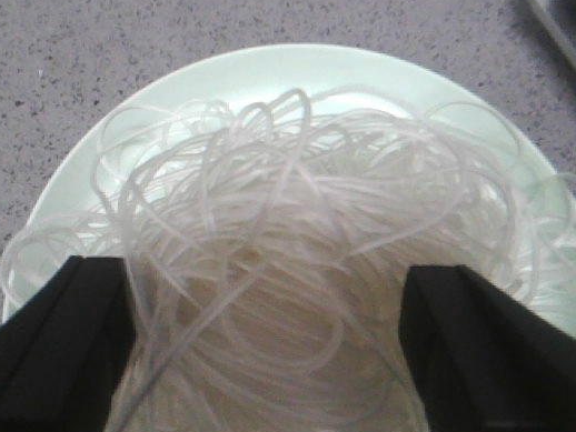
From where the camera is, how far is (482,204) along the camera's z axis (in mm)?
163

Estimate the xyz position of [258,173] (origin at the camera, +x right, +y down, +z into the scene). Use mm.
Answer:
(-8, -12, 153)

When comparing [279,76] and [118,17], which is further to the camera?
[118,17]

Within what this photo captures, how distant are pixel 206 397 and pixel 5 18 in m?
0.198

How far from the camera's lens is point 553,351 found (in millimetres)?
79

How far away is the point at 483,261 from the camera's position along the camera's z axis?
6.09 inches

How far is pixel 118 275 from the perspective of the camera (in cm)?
10.5

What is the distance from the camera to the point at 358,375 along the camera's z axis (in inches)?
5.29

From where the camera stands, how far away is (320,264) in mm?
140

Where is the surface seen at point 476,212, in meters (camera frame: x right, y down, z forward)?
(0.055, -0.001, 0.160)

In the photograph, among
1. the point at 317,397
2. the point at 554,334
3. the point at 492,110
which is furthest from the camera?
the point at 492,110

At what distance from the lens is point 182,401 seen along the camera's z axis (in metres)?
0.128

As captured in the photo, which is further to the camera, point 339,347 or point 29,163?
point 29,163

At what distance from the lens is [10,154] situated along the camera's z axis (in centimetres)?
20.8

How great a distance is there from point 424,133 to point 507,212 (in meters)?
0.034

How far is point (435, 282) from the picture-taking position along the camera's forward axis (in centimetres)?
10.6

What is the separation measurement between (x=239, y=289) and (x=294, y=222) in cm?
2.3

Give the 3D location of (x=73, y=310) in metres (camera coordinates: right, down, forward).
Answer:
(-0.036, 0.016, 0.093)

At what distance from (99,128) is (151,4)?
0.080 meters

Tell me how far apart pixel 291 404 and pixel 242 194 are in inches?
2.13

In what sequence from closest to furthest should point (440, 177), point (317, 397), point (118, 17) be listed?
point (317, 397), point (440, 177), point (118, 17)

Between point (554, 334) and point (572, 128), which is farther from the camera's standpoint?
point (572, 128)

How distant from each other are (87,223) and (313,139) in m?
0.084
